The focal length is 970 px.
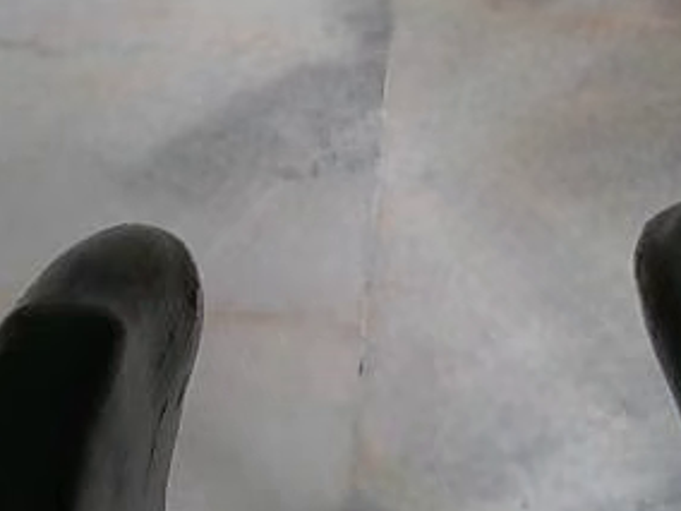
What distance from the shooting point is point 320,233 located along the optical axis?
657mm

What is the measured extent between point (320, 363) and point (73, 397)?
58.0cm

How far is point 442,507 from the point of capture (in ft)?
2.08

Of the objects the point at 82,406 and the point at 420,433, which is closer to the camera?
the point at 82,406

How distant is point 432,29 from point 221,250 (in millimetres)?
209

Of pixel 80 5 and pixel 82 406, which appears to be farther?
pixel 80 5

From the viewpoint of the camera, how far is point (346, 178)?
662 mm

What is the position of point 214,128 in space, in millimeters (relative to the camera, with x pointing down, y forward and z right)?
(-88, 672, -88)

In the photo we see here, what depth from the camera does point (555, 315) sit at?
646mm

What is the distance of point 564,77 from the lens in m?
0.67

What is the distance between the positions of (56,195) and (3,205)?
0.04 m

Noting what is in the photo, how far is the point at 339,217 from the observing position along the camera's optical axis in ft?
2.16

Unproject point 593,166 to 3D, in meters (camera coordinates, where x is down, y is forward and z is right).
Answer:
(-0.059, 0.659, 0.167)

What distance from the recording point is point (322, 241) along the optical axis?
0.66m

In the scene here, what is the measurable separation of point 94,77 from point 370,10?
0.20 metres

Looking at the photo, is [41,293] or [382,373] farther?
[382,373]

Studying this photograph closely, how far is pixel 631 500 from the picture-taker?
0.63m

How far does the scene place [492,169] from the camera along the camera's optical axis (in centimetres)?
66.0

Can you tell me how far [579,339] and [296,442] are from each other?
19.8 cm

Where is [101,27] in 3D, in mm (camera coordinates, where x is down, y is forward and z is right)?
(-163, 686, -171)

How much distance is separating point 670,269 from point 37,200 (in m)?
0.63
